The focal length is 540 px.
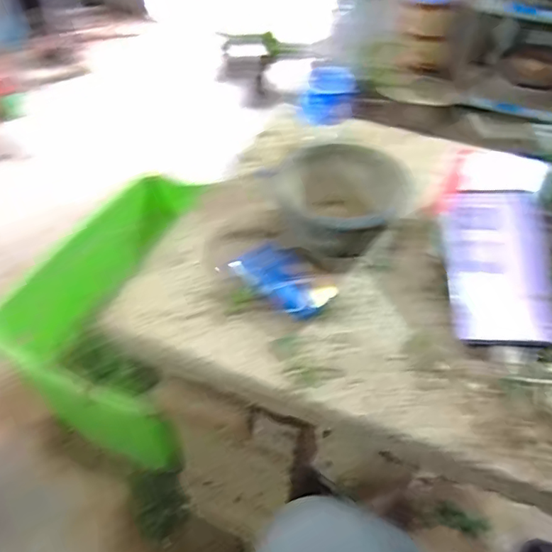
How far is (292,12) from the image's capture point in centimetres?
251.2

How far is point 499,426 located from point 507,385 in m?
0.042

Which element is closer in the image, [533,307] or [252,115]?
[533,307]

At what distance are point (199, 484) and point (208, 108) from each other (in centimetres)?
172.8

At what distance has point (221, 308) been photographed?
1.822 feet

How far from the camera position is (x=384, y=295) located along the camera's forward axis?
1.895 ft

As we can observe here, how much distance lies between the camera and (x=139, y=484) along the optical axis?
1.057 m

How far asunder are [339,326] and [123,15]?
256.0cm

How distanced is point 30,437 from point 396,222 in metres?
0.932

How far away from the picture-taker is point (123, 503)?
1.010m

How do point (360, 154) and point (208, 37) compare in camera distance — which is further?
point (208, 37)

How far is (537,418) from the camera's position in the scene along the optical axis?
468 millimetres

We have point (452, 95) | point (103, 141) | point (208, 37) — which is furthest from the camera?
point (208, 37)

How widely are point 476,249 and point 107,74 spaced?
6.838 feet

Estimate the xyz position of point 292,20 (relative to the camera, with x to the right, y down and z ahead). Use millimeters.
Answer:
(74, -1136, 2416)

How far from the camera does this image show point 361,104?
182.6 cm

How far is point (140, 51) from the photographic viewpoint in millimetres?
2498

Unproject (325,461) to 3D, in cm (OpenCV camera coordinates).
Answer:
(8.9, 33.3, 97.4)

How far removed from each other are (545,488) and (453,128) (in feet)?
6.590

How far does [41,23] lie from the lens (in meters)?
2.165

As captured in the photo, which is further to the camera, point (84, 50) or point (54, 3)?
point (84, 50)

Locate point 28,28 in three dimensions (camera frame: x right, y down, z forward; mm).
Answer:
(-991, -991, 2174)

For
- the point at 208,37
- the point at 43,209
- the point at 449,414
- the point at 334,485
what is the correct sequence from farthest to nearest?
1. the point at 208,37
2. the point at 43,209
3. the point at 334,485
4. the point at 449,414
